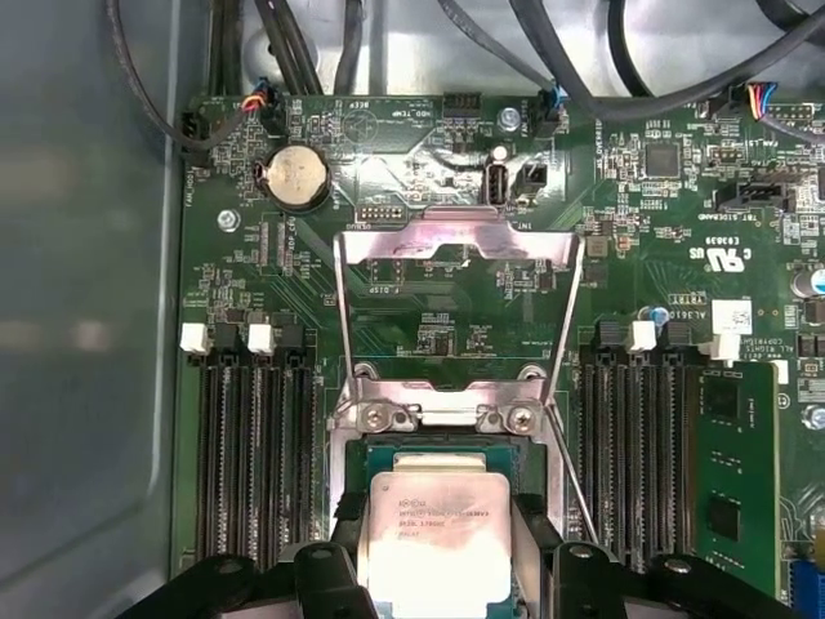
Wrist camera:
### How wide should I open the fingers to get around the chip at pixel (x=660, y=155) (inches)?
Somewhere near 0.4 inches.

### Estimate, in the real 3D scene, the distance from the chip at pixel (x=660, y=155) to the green board at pixel (x=451, y=319). I need it in inches.
It comes to 3.5 inches.

